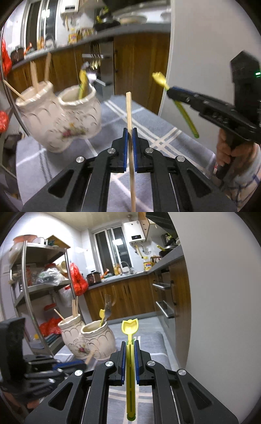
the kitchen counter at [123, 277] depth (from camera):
152.3 cm
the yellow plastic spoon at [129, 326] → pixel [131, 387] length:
8.2 cm
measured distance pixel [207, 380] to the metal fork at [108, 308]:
28.6 cm
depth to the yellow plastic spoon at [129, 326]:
14.3 cm
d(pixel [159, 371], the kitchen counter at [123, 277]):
162.9 cm
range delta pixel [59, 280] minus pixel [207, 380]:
52.7 cm
